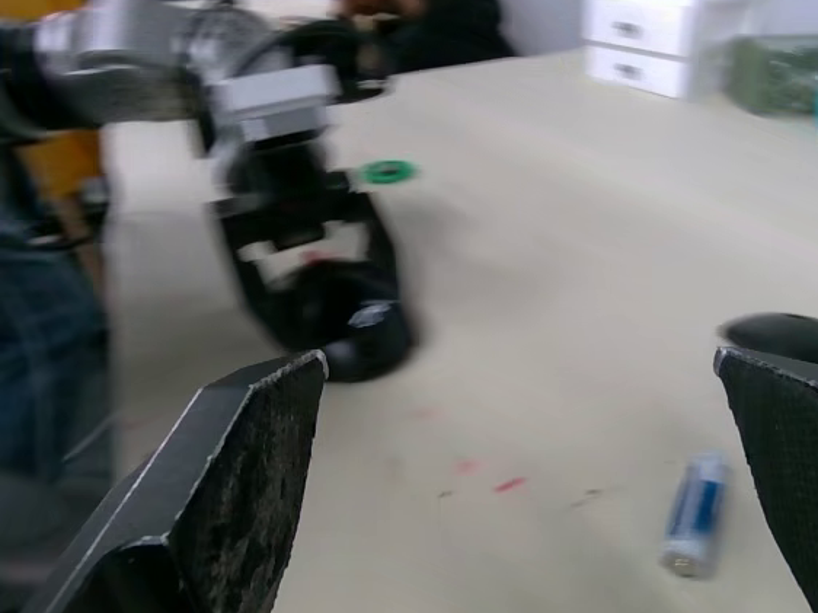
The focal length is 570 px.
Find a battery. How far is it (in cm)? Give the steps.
Pixel: (690, 551)
Edges: (673, 510), (718, 517)
Apparent size = sqrt((718 - 673)**2 + (517 - 510)**2) = 46 px
Real size ~ 1.5 cm
Distance = focal length * real size / apparent size = 570 * 1.5 / 46 = 18.6 cm
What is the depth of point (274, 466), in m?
0.08
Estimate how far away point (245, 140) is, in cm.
25.8
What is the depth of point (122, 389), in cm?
27.7
